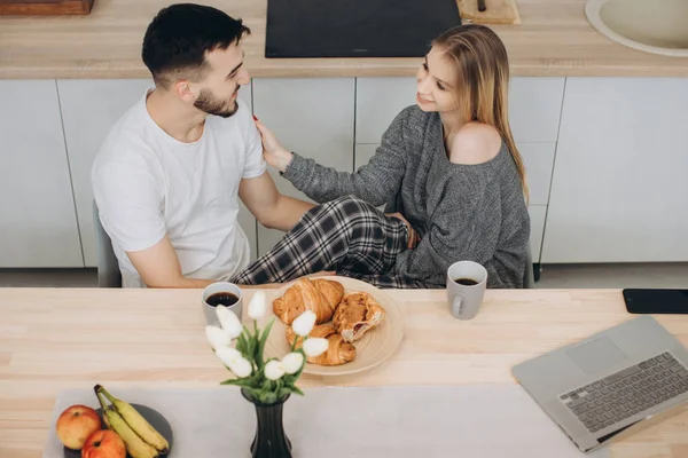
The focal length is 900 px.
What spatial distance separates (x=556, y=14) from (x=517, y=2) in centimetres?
13

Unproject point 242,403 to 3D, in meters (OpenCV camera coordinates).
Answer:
(-0.17, 0.30, 1.54)

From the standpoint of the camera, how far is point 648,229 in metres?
2.97

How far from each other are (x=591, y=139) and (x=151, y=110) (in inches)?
55.0

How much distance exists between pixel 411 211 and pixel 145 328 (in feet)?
2.87

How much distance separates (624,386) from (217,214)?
3.50 feet

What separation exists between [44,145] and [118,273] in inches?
33.1

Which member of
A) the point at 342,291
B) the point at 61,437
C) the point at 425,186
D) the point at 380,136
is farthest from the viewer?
the point at 380,136

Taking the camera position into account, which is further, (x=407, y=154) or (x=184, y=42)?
(x=407, y=154)

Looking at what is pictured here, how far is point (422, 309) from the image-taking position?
173cm

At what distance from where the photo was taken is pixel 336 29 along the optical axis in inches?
107

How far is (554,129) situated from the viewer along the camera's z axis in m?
2.73

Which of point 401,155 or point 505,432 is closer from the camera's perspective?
point 505,432

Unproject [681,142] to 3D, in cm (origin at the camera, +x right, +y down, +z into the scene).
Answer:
(103, -26, 276)

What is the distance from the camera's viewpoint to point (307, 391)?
1.56 metres

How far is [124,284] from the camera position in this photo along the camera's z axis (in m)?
2.13

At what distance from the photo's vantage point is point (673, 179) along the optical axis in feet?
9.36

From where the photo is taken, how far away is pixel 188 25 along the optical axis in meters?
1.91

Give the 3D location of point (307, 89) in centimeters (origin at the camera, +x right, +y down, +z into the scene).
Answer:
(-11, -41, 264)

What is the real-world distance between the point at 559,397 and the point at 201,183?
0.99 metres

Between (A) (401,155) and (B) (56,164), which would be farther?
(B) (56,164)

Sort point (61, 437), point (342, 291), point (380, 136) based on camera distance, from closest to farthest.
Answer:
1. point (61, 437)
2. point (342, 291)
3. point (380, 136)

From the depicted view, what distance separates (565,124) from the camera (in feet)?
8.90
